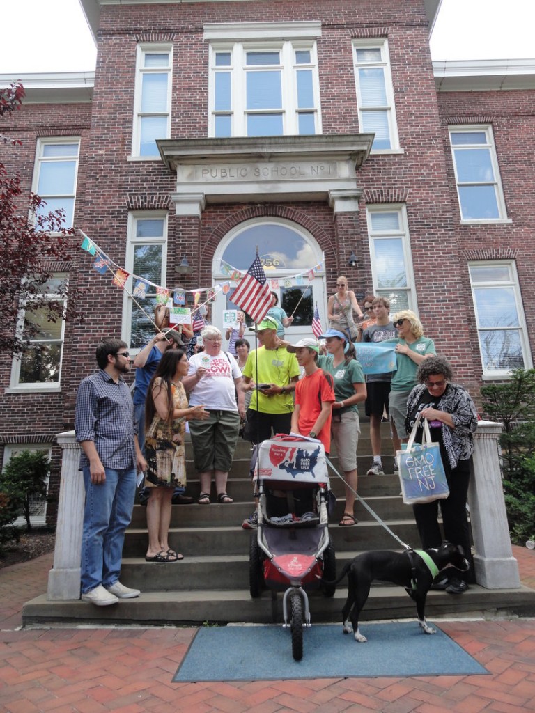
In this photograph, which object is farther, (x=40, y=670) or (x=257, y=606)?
(x=257, y=606)

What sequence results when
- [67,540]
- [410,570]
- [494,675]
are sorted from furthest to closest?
[67,540] → [410,570] → [494,675]

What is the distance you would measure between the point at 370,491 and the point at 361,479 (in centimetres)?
16

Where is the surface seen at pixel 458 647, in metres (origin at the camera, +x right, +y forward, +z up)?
(1.28, 3.26, -1.96)

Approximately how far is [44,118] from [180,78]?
4.08m

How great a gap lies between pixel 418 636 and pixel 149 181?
9630mm

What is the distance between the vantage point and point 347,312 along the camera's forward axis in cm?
740

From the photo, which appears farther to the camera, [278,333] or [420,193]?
[420,193]

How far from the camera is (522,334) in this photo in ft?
37.0

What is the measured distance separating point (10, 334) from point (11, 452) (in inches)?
107

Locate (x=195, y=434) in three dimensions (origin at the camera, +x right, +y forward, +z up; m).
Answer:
(-0.76, 5.13, -0.83)

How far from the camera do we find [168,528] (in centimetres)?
477

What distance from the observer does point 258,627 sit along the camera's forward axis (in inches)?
147

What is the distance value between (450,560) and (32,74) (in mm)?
14010

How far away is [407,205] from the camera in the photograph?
10.2 meters

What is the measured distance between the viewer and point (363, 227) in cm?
1012

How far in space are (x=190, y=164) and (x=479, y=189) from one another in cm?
713

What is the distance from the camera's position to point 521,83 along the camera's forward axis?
12.3 meters

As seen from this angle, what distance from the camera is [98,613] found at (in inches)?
153

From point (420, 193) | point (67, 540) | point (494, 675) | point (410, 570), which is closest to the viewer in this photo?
point (494, 675)

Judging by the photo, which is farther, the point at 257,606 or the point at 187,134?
the point at 187,134

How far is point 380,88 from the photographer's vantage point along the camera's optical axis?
11055 mm

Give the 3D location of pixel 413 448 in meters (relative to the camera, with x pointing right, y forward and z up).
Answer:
(1.17, 3.90, -0.74)
